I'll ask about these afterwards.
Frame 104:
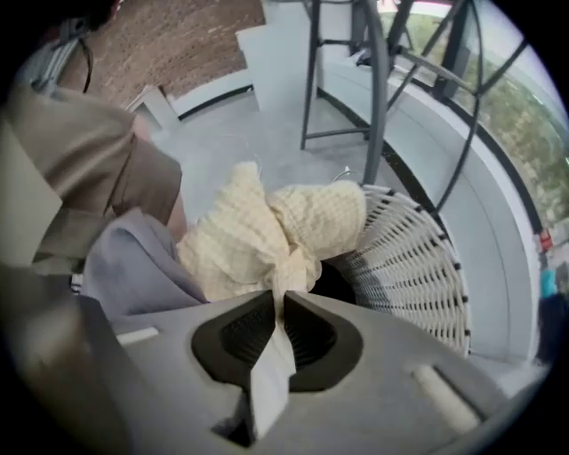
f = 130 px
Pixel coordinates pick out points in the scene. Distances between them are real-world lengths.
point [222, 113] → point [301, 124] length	989 mm.
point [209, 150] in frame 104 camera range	860 mm.
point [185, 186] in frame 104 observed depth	755 mm.
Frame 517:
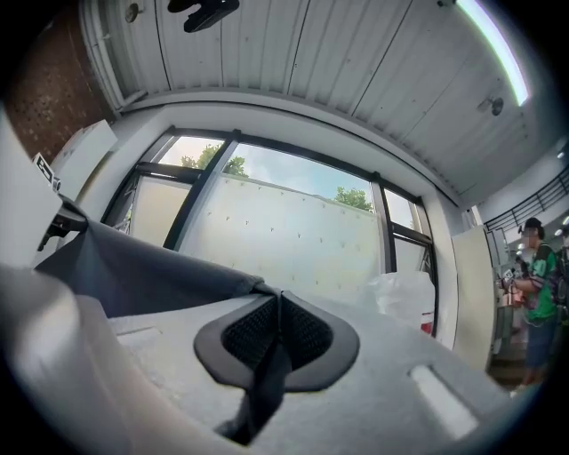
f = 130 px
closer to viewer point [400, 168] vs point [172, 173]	Point [172, 173].
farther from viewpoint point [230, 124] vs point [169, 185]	Point [230, 124].
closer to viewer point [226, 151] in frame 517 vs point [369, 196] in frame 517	Point [226, 151] in frame 517.
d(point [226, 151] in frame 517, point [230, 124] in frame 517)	371 mm.
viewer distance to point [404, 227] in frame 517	1137 mm.
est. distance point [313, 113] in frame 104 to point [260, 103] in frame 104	515 mm.
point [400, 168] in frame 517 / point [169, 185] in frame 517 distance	2389 mm.
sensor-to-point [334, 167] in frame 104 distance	608 mm.
